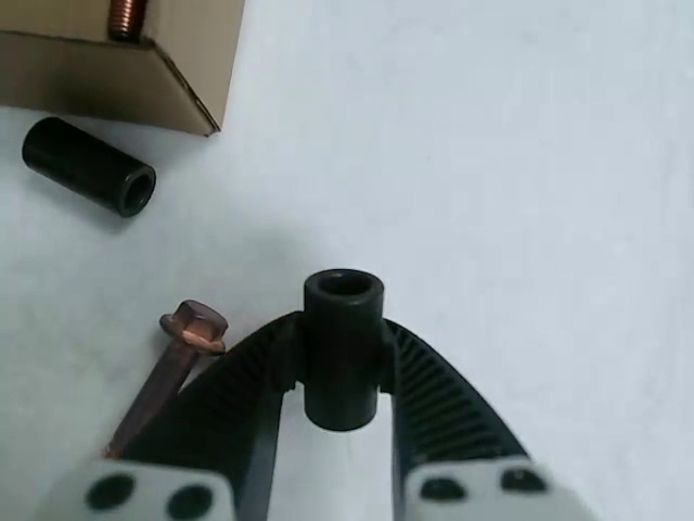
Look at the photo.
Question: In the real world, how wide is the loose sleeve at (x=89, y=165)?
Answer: 0.7 inches.

